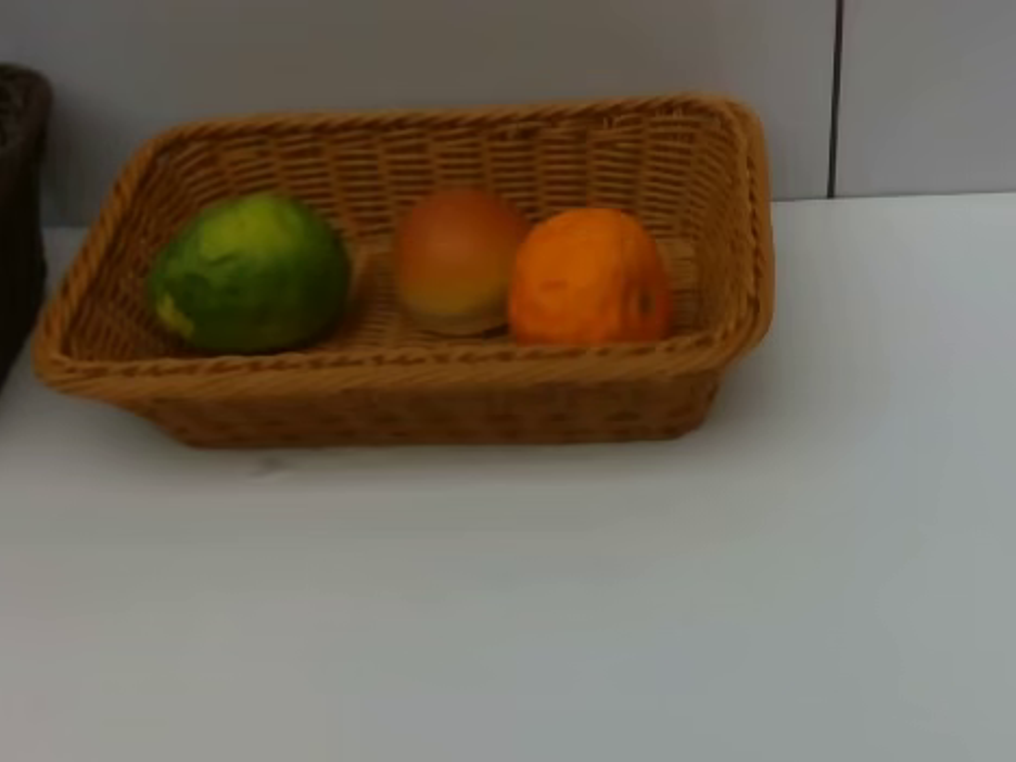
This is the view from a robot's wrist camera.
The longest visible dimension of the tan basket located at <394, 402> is 30.1 cm.
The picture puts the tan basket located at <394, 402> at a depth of 54.2 cm.
